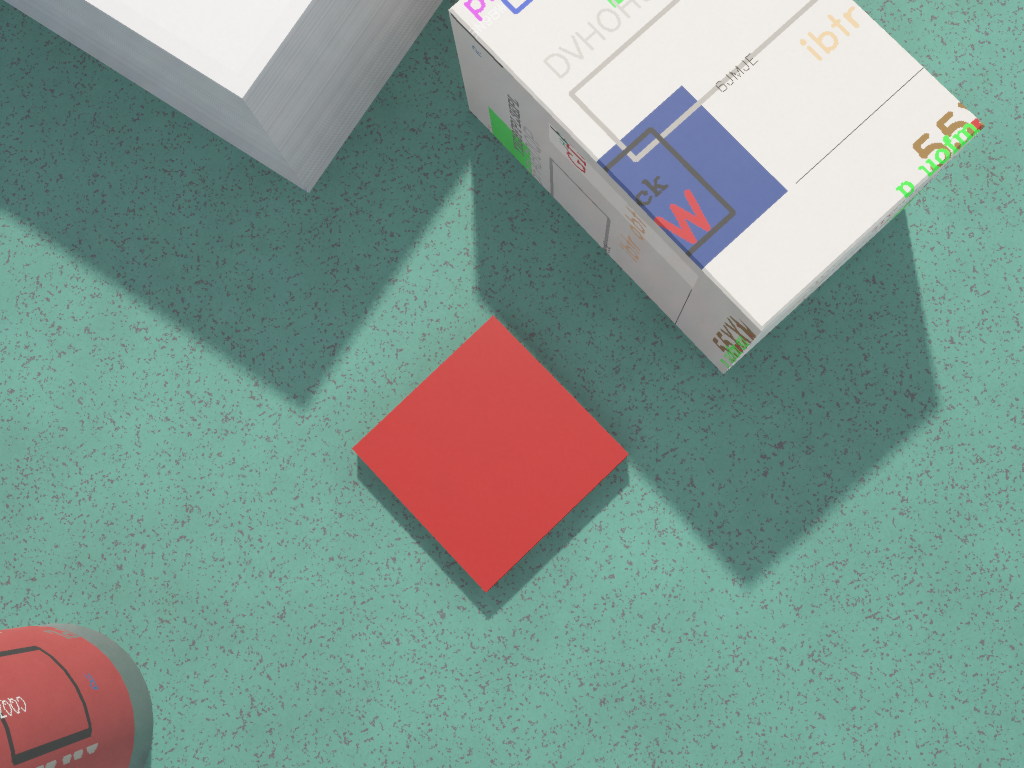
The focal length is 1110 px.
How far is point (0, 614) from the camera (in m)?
0.341
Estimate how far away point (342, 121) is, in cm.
34.8
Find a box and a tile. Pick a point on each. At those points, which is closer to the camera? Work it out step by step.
Box: pixel (713, 140), depth ≈ 28.3 cm
Tile: pixel (490, 453), depth ≈ 33.2 cm
Compare the depths: 28.3 < 33.2
Answer: box
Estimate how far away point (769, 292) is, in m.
0.276
